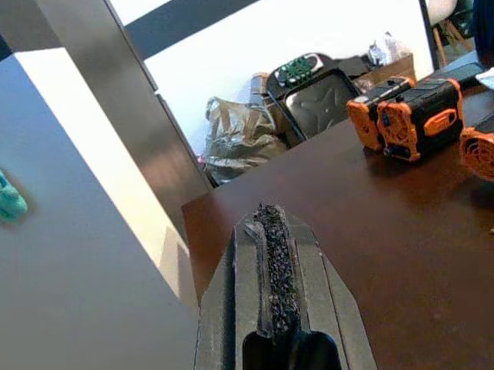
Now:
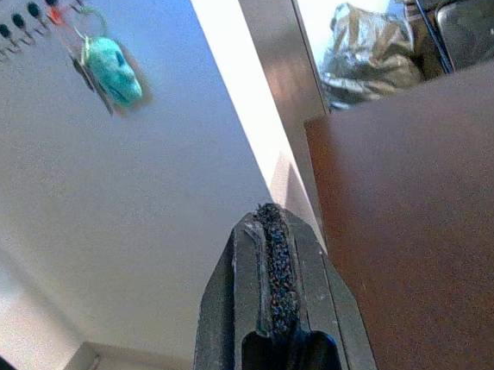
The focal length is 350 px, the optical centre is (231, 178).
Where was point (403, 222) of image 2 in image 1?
hidden
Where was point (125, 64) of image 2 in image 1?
[8, 184]
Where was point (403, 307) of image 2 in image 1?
hidden
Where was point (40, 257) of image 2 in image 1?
out of view
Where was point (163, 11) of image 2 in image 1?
[40, 137]
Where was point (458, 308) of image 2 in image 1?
hidden
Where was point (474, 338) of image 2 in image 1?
hidden
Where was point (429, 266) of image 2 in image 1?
hidden
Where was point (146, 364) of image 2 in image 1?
out of view
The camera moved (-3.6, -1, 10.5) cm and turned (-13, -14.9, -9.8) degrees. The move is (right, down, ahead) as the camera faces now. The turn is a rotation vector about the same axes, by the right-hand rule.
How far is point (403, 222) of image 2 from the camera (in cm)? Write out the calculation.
In image 1: hidden, so can't triangulate
Depth by eye ≈ 34.1 cm
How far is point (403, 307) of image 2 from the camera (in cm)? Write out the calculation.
In image 1: hidden, so can't triangulate
Depth by eye ≈ 26.0 cm
